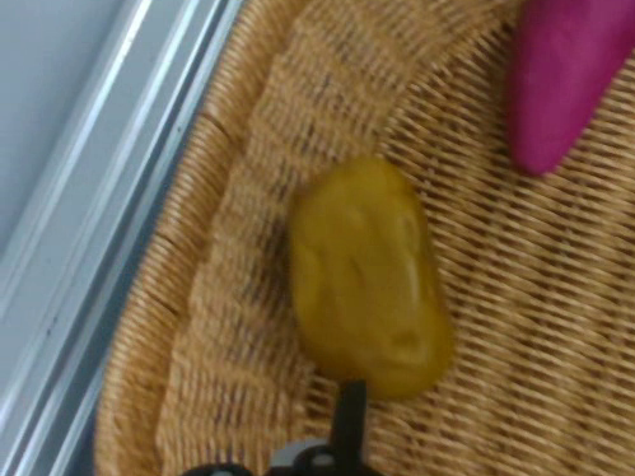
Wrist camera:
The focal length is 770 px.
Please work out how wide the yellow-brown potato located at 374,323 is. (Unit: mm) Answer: About 54 mm.
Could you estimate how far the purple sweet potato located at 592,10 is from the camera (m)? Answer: About 0.294 m.
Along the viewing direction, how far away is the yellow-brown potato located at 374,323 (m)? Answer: About 0.274 m.
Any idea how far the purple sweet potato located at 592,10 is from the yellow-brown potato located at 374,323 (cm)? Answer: About 14.5 cm.
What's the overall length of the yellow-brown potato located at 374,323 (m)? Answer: About 0.089 m.
